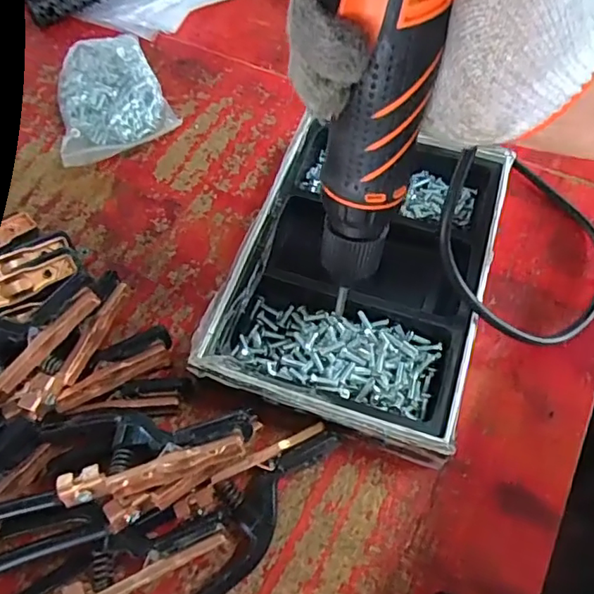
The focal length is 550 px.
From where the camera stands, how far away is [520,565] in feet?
0.977

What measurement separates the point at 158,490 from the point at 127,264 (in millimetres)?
174

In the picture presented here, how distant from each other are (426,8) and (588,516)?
337 mm

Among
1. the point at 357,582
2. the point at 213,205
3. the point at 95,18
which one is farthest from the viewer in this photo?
the point at 95,18

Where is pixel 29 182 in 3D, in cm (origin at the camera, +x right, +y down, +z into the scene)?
(-21.1, -9.0, 43.1)

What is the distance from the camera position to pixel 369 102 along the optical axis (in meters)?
0.215

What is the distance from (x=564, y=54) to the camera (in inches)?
7.85

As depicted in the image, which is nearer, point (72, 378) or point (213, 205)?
point (72, 378)

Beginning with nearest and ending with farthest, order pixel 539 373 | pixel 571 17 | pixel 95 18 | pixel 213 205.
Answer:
pixel 571 17 → pixel 539 373 → pixel 213 205 → pixel 95 18

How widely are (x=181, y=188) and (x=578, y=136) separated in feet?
0.925

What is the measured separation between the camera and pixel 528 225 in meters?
0.412

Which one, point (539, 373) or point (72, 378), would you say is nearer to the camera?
point (72, 378)

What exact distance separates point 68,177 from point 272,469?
28.4 cm

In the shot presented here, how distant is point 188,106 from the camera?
471 millimetres

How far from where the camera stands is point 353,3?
0.188 m

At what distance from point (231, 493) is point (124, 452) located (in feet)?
0.211

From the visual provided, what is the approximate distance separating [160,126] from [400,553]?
1.187 ft

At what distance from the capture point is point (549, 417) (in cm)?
34.0

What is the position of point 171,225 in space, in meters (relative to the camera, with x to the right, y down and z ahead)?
(-0.094, -0.054, 0.410)

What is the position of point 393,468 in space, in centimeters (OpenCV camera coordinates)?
(5.7, 10.2, 32.4)

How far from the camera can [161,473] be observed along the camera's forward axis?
284 mm

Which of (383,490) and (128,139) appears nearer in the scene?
(383,490)

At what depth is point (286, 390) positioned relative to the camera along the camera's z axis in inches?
12.00
